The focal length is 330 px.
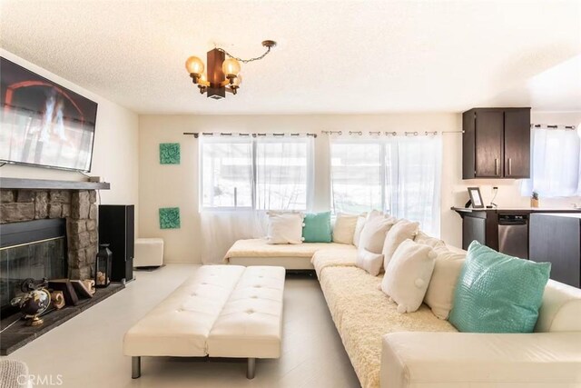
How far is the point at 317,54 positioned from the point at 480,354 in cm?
259

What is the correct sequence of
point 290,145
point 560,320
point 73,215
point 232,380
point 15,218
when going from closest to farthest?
point 560,320, point 232,380, point 15,218, point 73,215, point 290,145

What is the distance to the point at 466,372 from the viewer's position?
1.13m

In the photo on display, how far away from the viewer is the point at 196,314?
2129mm

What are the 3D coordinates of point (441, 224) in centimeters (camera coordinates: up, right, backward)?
(-50, 245, -527)

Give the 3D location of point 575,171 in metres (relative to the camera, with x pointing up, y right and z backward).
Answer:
(0.36, 4.49, -5.14)

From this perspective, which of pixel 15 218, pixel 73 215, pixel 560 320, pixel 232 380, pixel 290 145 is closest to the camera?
pixel 560 320

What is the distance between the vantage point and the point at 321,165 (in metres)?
5.27

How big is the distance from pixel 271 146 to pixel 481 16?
3378 millimetres

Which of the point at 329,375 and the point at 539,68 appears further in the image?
the point at 539,68

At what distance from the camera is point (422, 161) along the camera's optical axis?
521cm

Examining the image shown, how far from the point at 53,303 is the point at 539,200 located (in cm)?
661

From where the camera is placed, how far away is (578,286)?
10.3 feet

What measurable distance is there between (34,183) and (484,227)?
5.38m

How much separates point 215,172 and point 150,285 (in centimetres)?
201

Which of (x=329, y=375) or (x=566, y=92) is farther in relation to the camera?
(x=566, y=92)

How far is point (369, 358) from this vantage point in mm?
1507

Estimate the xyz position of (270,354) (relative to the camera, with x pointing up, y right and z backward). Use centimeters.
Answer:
(-94, -12, -190)

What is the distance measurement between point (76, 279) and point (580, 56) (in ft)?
18.1

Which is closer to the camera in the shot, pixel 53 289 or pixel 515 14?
pixel 515 14

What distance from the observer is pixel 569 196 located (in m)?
5.21

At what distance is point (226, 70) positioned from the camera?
244 cm

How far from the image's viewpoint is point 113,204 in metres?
4.27
